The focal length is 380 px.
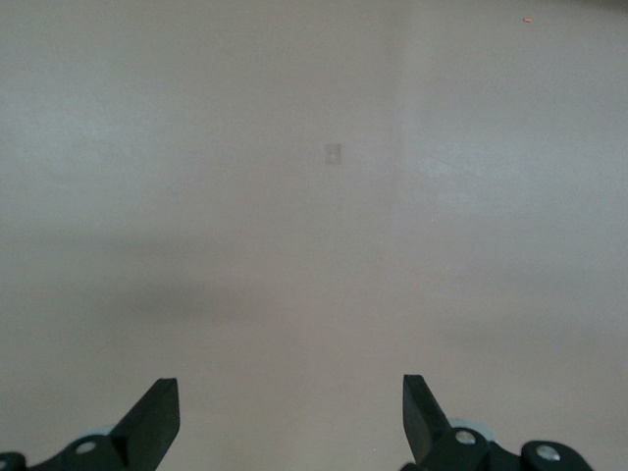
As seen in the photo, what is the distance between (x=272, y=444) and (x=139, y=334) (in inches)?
10.73

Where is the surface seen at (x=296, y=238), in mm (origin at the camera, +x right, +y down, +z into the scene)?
(-30, -1, 565)

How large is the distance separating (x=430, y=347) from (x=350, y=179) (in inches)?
11.47

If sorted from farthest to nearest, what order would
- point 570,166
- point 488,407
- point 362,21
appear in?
point 488,407
point 570,166
point 362,21

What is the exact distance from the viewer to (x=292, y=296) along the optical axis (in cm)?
57.6

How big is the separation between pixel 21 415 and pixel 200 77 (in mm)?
577

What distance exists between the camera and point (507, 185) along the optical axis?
1.864ft

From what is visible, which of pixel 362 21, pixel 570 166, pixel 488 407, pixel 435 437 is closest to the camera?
pixel 435 437

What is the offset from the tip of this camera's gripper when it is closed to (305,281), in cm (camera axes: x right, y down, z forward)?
(-0.7, 0.0, 40.9)

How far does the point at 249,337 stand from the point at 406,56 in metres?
0.472

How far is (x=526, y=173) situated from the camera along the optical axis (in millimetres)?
567

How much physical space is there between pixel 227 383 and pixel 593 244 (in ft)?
1.994

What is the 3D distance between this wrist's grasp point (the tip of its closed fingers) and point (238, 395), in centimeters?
47.8

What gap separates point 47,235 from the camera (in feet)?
1.795

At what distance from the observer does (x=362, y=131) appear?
549 mm

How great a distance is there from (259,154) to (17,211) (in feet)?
1.172

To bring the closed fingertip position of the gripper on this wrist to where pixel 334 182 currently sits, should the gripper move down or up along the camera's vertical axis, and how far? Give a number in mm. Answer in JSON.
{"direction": "up", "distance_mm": 147}

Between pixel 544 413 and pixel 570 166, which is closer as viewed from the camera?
pixel 570 166

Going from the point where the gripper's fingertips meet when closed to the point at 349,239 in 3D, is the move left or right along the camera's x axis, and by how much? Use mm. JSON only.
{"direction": "right", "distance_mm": 59}

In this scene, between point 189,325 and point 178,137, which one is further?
point 189,325

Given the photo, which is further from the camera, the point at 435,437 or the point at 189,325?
the point at 189,325

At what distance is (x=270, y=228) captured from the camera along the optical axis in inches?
22.09

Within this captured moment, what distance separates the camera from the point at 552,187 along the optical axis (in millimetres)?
572

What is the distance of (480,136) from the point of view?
1.828ft

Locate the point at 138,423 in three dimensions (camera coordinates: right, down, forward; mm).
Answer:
(-55, 57, 117)

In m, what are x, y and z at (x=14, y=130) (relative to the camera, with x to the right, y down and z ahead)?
(-0.423, -0.152, 0.527)

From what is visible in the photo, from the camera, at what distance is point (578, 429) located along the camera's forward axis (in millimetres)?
624
